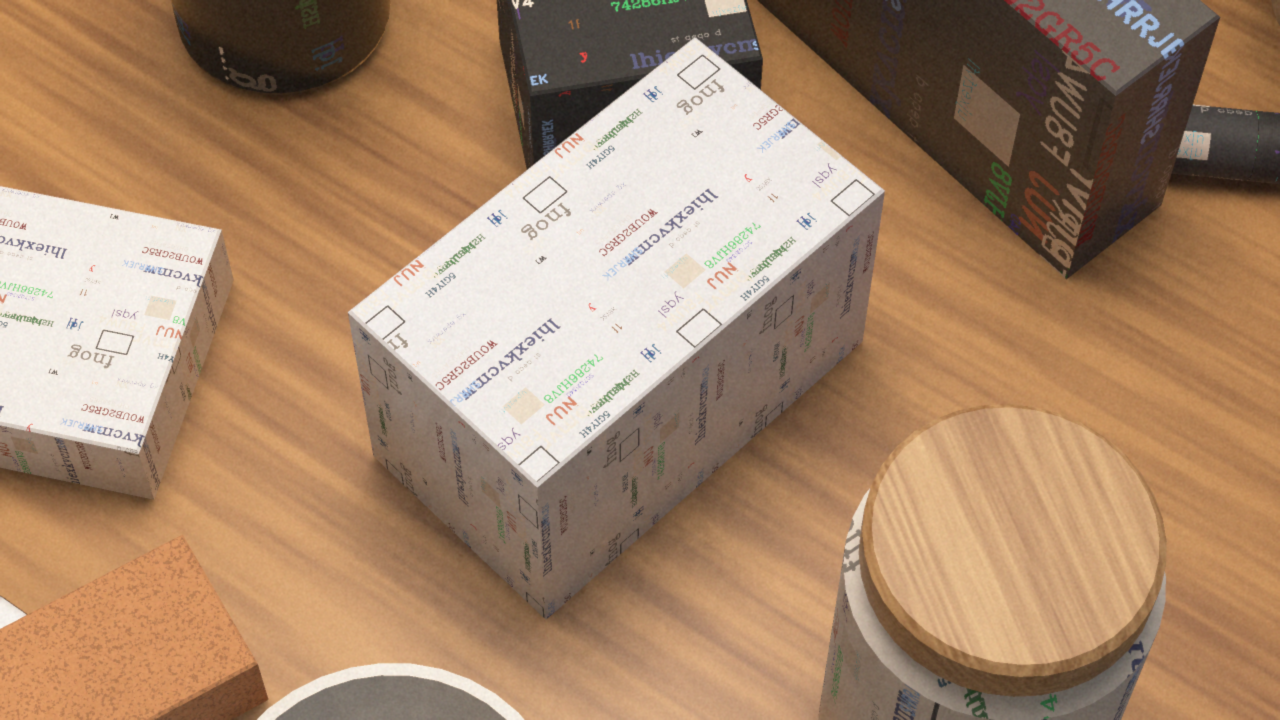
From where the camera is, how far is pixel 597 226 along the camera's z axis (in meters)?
0.684

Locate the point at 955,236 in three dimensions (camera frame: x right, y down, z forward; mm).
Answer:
(93, -37, 777)

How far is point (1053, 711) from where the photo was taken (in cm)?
58.7

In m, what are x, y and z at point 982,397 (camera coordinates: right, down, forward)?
(0.098, 0.011, 0.749)

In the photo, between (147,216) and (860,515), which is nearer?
(860,515)

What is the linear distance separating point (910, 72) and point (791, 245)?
0.111 m

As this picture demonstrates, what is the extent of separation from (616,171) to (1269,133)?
8.15 inches

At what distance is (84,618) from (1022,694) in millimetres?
252

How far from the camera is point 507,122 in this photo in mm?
797

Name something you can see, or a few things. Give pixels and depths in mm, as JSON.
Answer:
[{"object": "box", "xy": [617, 323], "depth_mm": 669}]

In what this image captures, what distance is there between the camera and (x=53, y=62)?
80.8 cm

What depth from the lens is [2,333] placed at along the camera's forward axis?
28.57 inches

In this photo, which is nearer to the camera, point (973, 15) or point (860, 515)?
point (860, 515)

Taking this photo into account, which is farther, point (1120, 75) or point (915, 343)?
point (915, 343)

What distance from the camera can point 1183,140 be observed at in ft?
2.531

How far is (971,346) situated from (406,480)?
16.7cm

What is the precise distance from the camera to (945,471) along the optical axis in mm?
596

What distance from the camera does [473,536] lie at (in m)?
0.714
